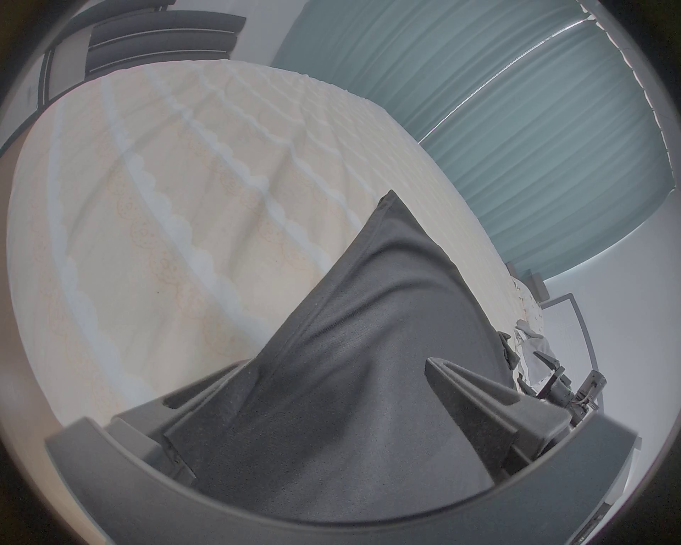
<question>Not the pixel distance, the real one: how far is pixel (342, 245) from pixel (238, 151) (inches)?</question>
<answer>I'd say 5.6 in.</answer>
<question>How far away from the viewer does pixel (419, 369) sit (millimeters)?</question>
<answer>That's 158 mm.</answer>
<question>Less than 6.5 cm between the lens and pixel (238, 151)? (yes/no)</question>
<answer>no</answer>
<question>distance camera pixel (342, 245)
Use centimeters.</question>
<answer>Somewhere near 17.5 cm.</answer>
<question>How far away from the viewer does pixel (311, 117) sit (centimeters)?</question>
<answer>Its depth is about 26.9 cm.</answer>
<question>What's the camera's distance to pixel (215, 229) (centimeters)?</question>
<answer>I'd estimate 11.1 cm.</answer>
